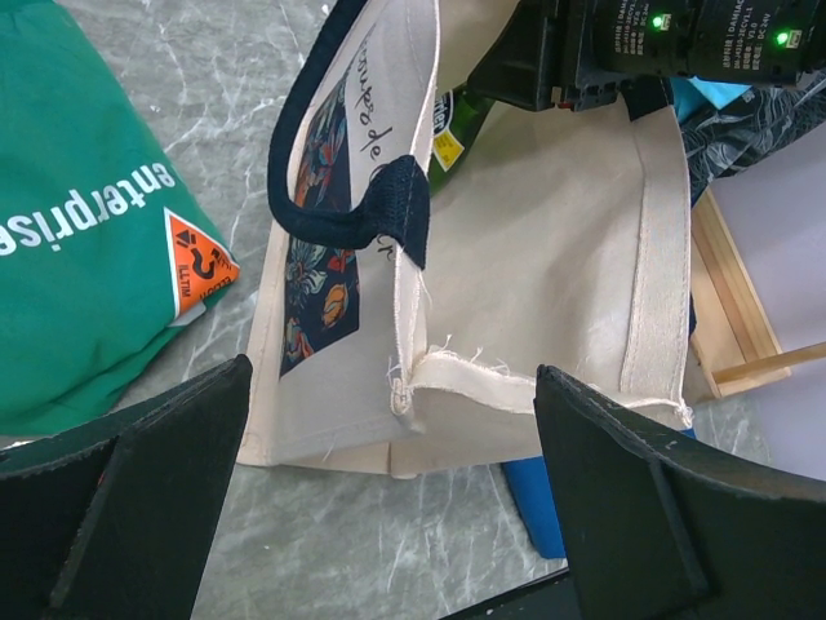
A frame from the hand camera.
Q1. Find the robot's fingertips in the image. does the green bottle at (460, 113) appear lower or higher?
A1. Higher.

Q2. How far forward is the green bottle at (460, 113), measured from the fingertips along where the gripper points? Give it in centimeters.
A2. 29.3 centimeters forward.

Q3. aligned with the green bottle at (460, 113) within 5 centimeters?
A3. No.

